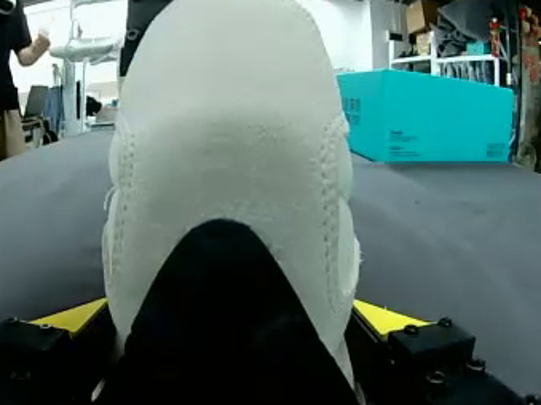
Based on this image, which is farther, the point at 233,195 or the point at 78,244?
the point at 78,244

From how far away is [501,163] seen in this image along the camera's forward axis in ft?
1.636

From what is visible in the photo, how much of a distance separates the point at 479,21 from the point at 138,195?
12.154 ft

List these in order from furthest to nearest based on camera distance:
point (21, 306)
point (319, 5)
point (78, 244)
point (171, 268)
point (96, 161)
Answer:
point (319, 5) → point (96, 161) → point (78, 244) → point (21, 306) → point (171, 268)

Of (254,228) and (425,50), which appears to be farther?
(425,50)

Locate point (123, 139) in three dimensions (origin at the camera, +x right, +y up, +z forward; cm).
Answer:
(-3.5, 1.5, 7.5)

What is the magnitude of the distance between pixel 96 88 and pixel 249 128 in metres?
5.027

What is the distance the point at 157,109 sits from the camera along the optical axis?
73mm

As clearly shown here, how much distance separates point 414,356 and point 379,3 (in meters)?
5.720

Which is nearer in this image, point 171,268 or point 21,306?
point 171,268

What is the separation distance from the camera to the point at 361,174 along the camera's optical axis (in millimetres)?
403

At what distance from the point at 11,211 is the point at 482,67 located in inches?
148.72

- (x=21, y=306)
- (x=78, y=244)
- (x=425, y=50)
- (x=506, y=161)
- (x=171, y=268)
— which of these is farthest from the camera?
(x=425, y=50)

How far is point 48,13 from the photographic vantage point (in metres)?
3.717

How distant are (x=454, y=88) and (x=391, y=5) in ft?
17.491

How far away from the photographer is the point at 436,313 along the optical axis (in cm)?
14.4

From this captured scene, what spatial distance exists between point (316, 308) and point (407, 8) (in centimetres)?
556.3

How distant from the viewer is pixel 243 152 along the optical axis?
0.072 m

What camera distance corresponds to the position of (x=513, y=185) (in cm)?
36.3

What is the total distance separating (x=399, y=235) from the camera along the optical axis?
232 millimetres

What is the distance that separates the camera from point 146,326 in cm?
6.8

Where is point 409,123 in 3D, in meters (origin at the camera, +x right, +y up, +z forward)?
(0.208, 0.113, 0.459)

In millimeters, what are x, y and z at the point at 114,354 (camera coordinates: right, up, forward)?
(-48, -49, 90)
